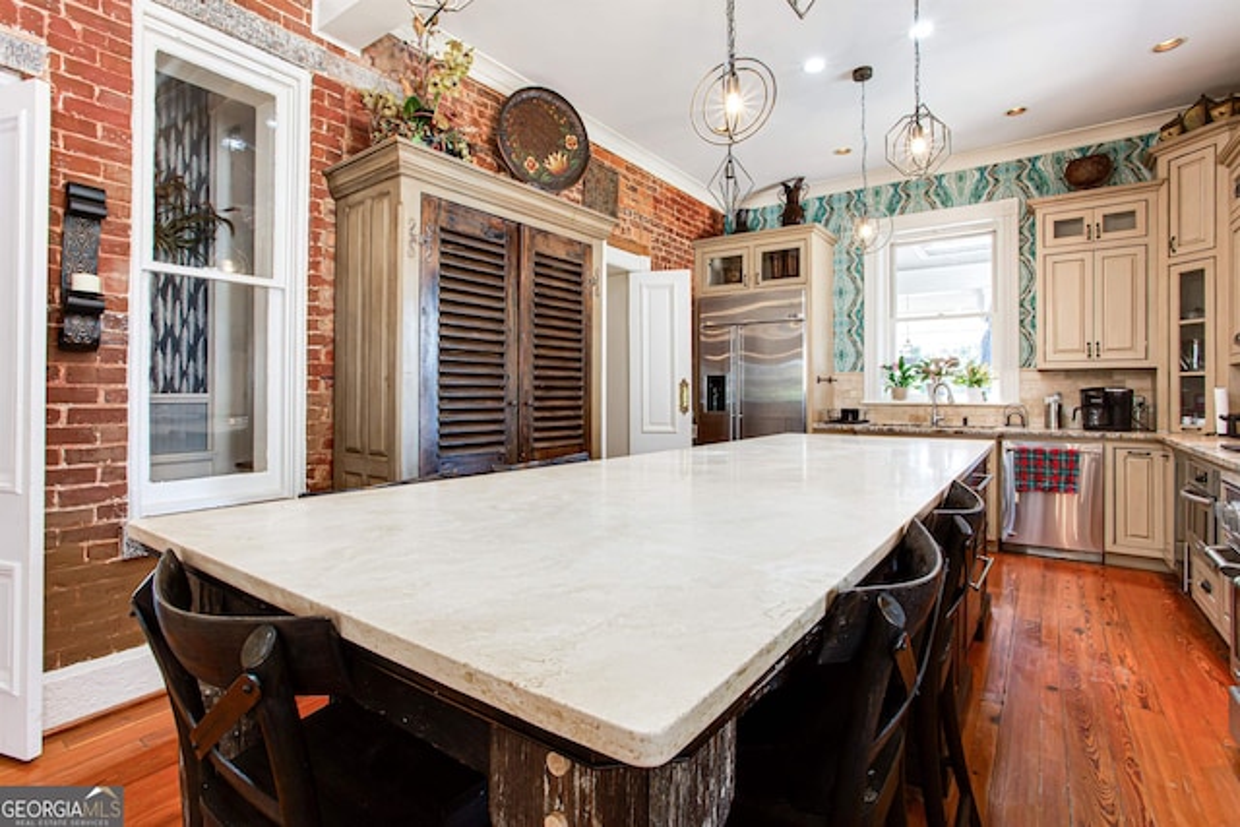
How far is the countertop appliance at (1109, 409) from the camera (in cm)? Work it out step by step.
Opposite edges: (1080, 409), (1133, 409)
Actual span ≈ 37.0 cm
Apparent span = 1133 - 1080 = 53 px
Focal length ≈ 610 px
Distance = focal length * actual span / apparent span = 610 * 37.0 / 53 = 425.8 cm
